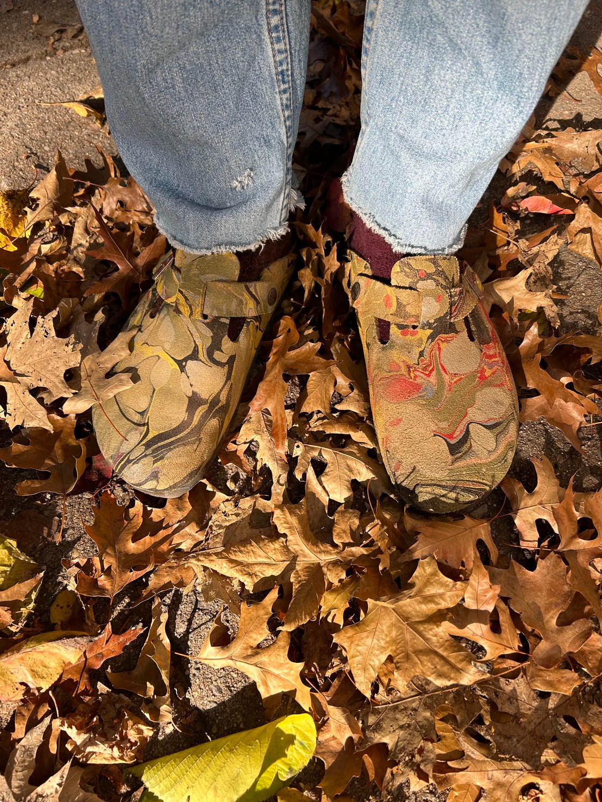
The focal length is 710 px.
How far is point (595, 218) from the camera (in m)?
0.613
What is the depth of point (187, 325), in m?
0.497
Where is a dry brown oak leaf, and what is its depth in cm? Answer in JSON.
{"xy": [410, 634], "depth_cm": 44.8}
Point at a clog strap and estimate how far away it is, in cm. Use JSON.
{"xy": [224, 293], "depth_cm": 49.0}
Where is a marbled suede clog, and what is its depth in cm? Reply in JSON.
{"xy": [435, 382], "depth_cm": 49.2}
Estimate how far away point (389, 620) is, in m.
0.453
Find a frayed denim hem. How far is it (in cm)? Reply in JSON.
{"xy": [251, 245], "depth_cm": 48.3}
